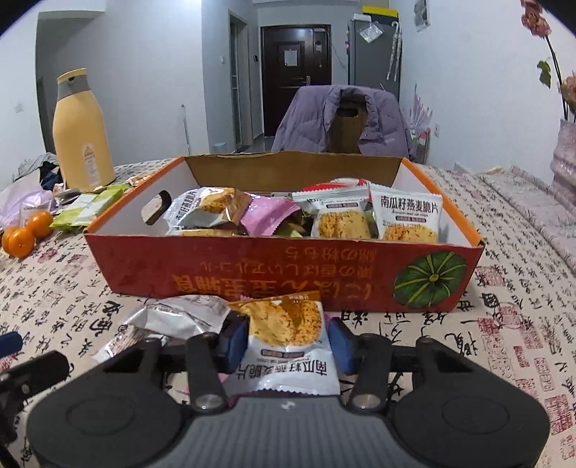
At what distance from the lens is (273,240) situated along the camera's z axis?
0.167 metres

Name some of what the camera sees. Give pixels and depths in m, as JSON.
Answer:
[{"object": "snack packet", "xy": [288, 338], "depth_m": 0.133}, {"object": "red box", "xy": [281, 273], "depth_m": 0.185}, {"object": "silver packet", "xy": [179, 317], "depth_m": 0.161}, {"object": "table", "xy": [468, 341], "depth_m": 0.174}]

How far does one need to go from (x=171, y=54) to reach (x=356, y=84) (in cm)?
198.0

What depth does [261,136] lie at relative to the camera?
4.340m

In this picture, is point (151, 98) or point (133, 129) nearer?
point (151, 98)

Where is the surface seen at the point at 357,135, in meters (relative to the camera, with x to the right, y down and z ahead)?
(0.292, -0.533, 1.030)

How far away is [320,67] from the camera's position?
142.24 inches

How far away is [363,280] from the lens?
18.4 centimetres

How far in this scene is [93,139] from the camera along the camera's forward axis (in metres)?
0.438

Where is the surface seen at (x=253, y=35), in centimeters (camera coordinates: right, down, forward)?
(-56.3, -360.1, 312.7)

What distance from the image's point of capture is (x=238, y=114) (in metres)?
3.287

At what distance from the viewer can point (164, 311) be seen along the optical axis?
0.164 m

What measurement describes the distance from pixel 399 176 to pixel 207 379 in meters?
0.357

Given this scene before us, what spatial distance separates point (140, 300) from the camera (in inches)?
8.64

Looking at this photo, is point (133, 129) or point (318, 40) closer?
point (133, 129)

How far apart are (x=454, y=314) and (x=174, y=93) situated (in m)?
2.977

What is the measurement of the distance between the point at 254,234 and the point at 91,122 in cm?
53.2

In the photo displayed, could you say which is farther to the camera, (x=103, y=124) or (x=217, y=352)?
(x=103, y=124)
